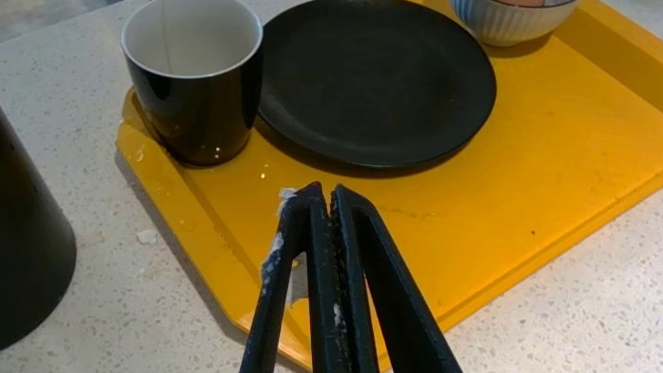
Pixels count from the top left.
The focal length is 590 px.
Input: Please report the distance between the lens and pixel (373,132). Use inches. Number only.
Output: 18.3
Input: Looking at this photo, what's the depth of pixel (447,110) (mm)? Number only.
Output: 485
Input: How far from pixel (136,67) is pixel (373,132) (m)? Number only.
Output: 0.186
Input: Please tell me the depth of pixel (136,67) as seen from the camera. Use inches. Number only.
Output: 14.2
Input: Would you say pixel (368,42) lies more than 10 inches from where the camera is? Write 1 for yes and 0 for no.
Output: 1
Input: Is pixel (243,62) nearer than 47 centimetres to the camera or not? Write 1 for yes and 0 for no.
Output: 1
